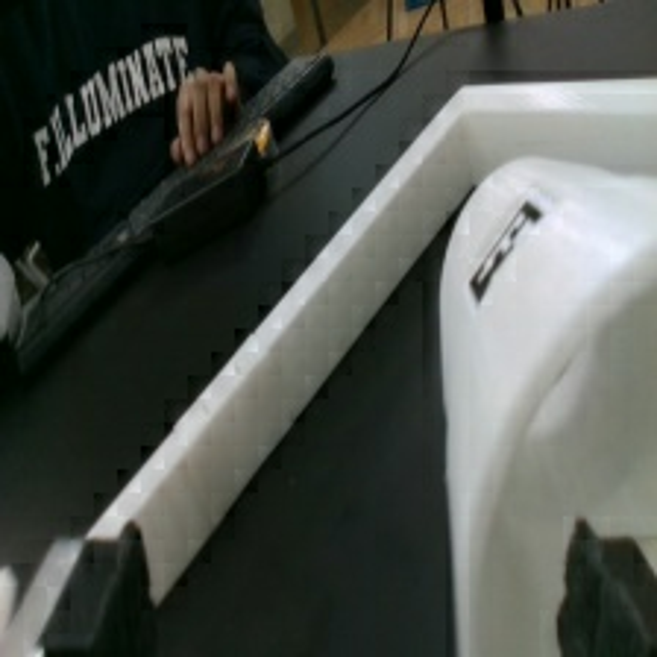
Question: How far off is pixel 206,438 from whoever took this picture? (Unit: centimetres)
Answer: 23.4cm.

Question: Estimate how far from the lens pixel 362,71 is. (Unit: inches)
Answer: 23.5in, roughly.

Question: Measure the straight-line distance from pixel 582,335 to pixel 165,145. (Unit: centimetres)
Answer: Roughly 109.0cm in a straight line.

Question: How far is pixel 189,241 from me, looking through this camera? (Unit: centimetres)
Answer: 50.7cm from the camera.

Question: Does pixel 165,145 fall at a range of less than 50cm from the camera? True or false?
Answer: False

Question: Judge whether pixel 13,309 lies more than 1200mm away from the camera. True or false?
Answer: False

